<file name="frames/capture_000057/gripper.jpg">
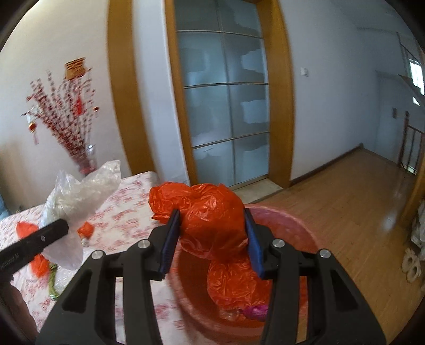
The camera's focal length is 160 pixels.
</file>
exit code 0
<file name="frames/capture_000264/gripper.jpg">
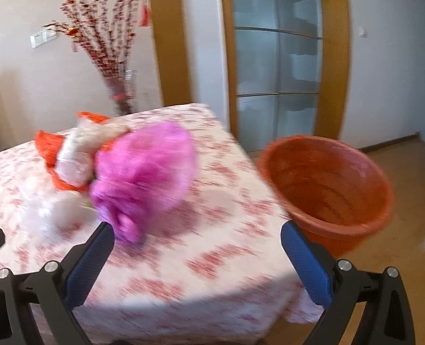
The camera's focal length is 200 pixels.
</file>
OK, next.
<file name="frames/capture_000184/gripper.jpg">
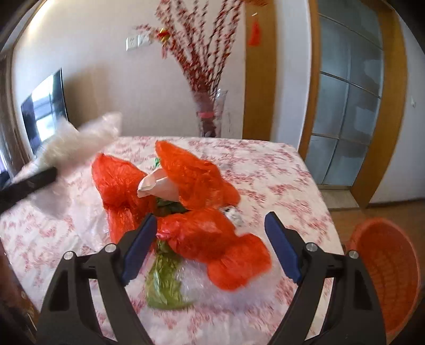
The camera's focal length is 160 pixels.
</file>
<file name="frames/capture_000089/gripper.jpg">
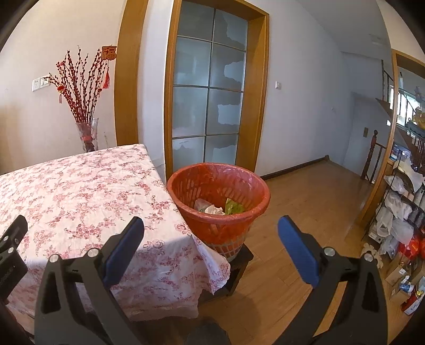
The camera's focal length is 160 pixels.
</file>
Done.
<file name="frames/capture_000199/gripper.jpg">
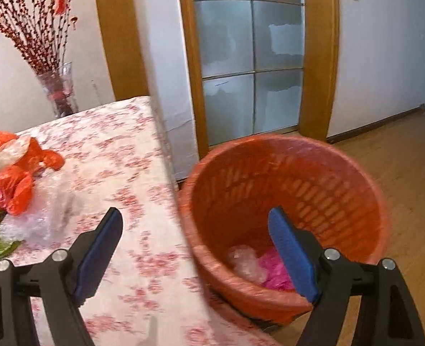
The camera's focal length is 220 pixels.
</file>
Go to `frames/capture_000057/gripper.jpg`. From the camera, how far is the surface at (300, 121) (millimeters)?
1373 mm
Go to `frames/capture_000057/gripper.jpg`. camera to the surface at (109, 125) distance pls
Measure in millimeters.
780 mm
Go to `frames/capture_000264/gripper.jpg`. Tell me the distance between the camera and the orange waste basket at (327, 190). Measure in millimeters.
468 mm
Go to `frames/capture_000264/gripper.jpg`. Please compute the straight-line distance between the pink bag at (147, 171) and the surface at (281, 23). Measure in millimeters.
1559 mm
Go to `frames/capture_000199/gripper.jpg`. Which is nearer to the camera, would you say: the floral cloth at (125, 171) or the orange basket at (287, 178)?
the floral cloth
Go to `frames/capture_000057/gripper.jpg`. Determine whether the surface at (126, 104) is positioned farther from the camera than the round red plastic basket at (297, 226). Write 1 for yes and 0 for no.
1
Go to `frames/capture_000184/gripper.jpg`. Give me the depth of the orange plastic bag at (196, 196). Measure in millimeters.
206 mm
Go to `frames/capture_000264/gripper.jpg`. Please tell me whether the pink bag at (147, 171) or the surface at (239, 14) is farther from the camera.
the surface at (239, 14)
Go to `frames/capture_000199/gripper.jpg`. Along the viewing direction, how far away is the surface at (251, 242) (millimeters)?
459 mm
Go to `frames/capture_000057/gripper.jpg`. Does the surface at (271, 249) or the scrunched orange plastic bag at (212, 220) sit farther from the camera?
the scrunched orange plastic bag at (212, 220)
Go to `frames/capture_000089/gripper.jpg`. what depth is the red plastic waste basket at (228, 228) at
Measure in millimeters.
341 mm
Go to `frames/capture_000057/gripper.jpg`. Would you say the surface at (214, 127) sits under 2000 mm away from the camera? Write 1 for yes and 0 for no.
1
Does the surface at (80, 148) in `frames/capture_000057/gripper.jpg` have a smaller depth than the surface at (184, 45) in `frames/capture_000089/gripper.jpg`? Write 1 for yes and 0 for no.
1
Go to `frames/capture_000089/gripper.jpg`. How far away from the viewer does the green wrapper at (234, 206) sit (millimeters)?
542 mm
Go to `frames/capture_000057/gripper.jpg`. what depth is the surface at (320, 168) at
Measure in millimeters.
1835 mm
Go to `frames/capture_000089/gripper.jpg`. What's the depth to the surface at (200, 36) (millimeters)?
1164 mm
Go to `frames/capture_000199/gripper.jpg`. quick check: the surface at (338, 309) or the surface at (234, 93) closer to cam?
the surface at (338, 309)
